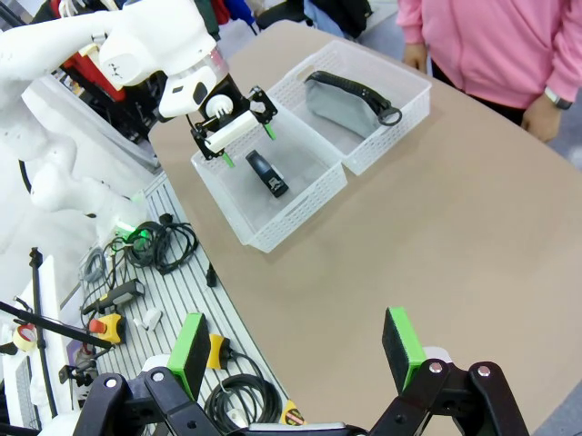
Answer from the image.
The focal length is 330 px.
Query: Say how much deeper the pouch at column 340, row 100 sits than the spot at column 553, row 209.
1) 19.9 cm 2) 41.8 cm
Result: 1
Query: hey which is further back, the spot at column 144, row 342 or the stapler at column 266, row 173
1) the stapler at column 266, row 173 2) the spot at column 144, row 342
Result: 2
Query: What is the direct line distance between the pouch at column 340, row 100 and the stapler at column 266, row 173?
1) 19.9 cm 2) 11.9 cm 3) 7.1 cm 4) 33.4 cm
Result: 1
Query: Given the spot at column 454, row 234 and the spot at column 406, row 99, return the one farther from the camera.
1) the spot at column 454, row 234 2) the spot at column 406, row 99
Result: 2
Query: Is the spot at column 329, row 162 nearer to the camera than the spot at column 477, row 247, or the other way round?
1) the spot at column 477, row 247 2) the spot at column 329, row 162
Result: 1
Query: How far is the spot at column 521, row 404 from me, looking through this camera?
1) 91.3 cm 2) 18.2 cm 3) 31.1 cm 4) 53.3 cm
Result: 3
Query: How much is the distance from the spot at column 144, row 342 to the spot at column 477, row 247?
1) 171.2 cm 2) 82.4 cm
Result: 2
